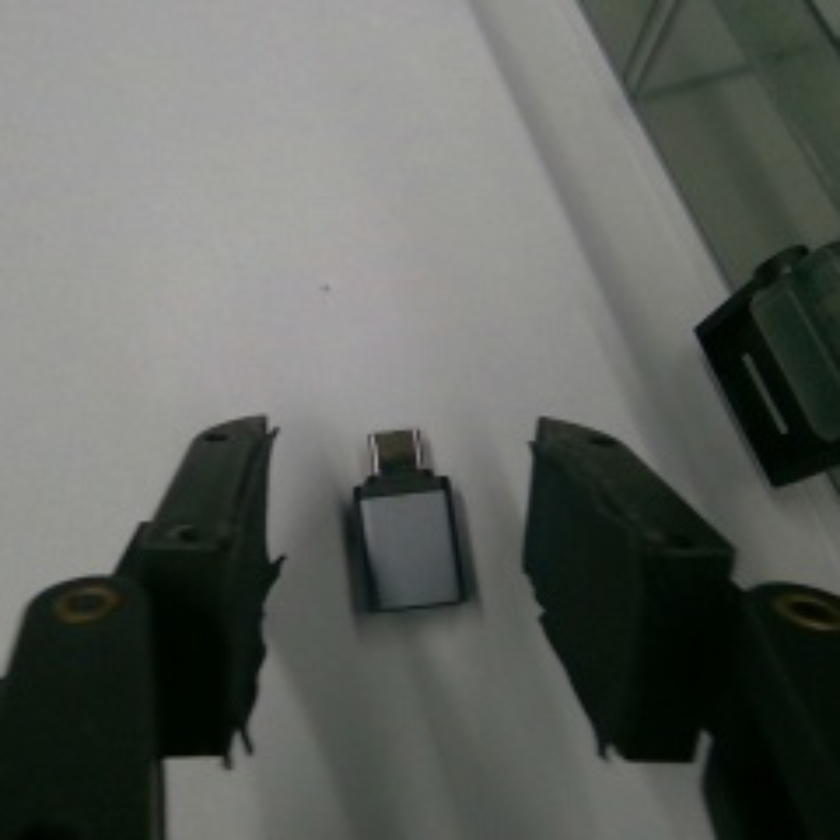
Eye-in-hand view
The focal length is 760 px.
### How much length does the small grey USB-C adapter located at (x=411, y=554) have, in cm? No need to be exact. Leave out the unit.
3

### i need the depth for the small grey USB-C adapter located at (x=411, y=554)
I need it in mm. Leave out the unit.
108

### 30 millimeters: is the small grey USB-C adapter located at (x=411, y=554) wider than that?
No.

